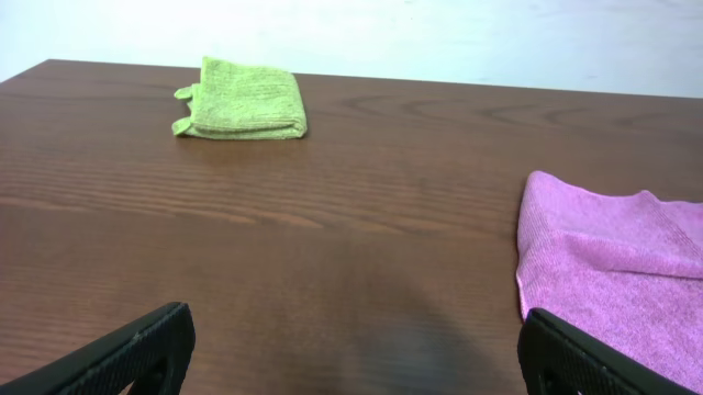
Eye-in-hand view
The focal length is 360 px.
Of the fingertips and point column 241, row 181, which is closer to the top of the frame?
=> point column 241, row 181
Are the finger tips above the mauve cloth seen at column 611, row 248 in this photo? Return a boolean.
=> false
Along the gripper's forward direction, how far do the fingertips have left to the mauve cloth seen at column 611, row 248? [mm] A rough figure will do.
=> roughly 189 mm
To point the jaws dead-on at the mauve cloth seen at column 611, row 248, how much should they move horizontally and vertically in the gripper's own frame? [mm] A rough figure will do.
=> right by 226 mm; down by 104 mm
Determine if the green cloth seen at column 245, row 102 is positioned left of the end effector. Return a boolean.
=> true
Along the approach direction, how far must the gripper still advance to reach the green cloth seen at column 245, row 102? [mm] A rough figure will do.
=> roughly 369 mm
